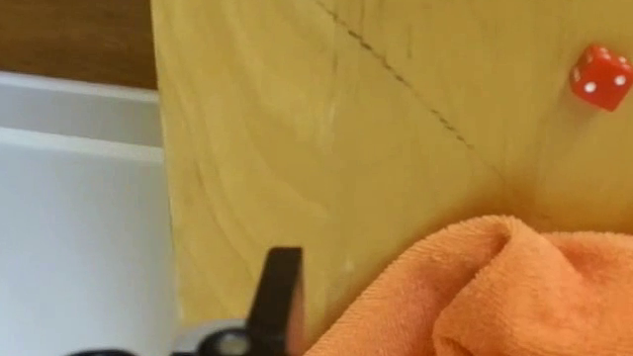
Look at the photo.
Input: Give the depth of point x=279, y=110 relative to the camera. Tell me briefly.
Output: 27.4cm or so.
Input: Using depth, how far is point x=86, y=141 from point x=567, y=271? Tell me briefly.
Output: Close to 90.9cm.
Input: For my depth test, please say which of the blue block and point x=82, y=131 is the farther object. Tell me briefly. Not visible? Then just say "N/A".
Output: N/A
Input: How far is the small red die from where the picture was taken? Tell me briefly. Not visible? Then just say "N/A".
Output: Depth: 23.5cm.
